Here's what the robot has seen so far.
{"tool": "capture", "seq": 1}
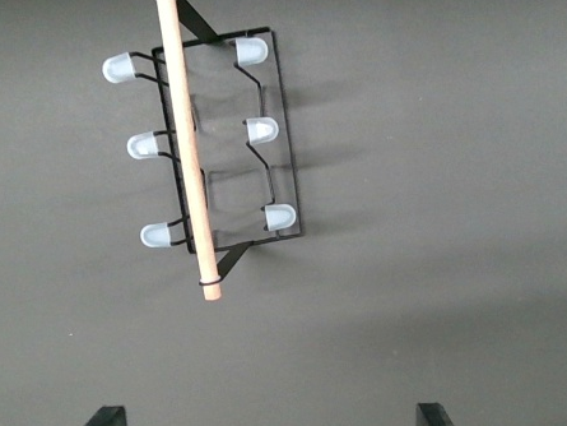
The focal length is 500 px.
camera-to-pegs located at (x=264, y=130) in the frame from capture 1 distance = 15.9 inches
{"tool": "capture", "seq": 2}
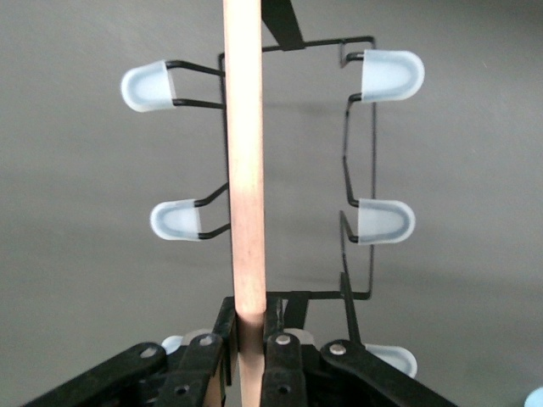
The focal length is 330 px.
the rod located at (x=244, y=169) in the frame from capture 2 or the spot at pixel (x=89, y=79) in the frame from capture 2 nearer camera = the rod located at (x=244, y=169) in the frame from capture 2
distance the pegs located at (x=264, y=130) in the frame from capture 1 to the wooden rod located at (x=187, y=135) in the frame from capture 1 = 2.6 inches
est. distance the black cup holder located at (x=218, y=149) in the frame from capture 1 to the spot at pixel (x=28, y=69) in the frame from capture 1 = 9.0 inches
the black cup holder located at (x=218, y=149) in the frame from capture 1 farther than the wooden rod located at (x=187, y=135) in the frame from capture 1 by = 7.8 inches
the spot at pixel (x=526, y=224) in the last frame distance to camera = 18.9 inches
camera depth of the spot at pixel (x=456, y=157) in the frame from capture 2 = 17.9 inches
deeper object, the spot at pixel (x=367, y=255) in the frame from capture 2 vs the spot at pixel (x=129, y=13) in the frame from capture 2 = the spot at pixel (x=367, y=255) in the frame from capture 2
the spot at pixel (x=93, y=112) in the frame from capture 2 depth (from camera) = 17.1 inches
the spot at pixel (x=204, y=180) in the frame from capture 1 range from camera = 22.3 inches
